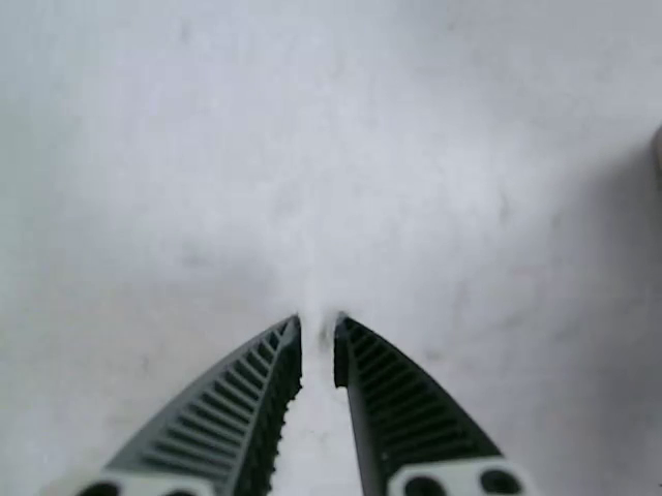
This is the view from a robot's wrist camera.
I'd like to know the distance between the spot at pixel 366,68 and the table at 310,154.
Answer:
39 mm
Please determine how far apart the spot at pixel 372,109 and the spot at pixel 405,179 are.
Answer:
29 mm
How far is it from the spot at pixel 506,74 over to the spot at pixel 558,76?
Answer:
19 mm
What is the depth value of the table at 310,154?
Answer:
170 mm
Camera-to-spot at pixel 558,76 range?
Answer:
172 mm
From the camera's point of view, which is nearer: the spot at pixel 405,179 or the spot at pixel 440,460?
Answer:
the spot at pixel 440,460
